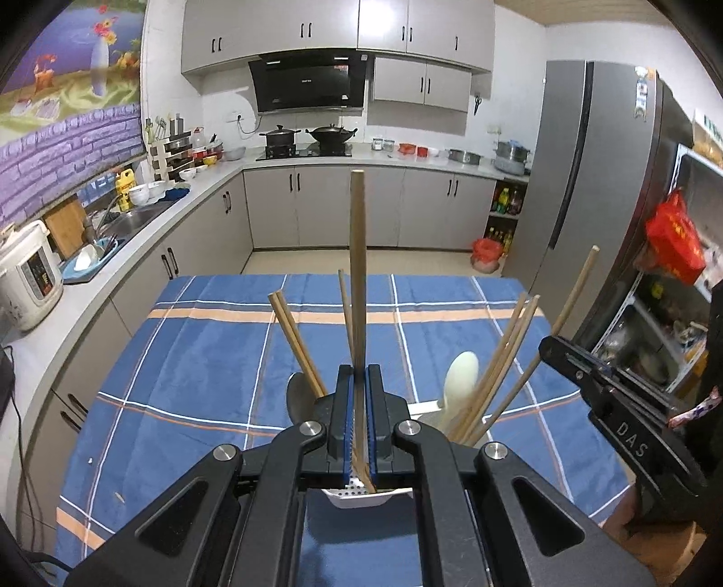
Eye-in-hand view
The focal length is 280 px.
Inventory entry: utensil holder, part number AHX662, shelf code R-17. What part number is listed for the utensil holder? AHX662
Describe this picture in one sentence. A black gripper holds a wooden chopstick upright above a white holder of utensils on a covered table in a kitchen with grey cabinets.
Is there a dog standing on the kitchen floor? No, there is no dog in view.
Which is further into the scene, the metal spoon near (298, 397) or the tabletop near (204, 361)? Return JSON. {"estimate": "tabletop"}
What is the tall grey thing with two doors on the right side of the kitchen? A refrigerator
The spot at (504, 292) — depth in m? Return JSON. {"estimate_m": 0.551}
